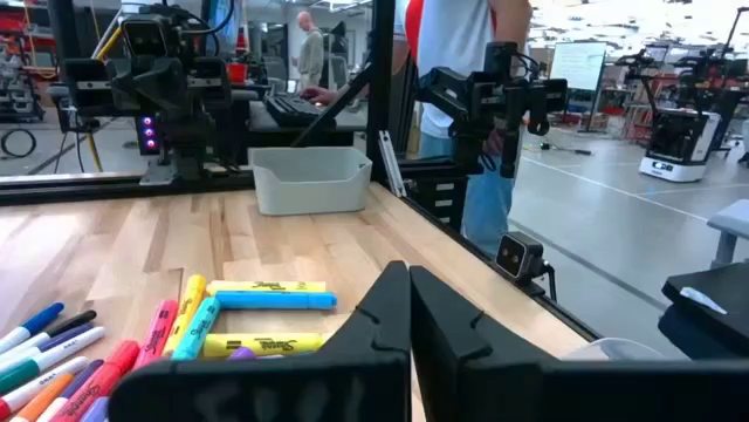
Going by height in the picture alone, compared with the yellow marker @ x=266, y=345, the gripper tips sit higher.
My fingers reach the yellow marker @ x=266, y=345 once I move 9 cm left, 12 cm down and 12 cm forward.
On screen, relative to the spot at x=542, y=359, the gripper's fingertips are higher.
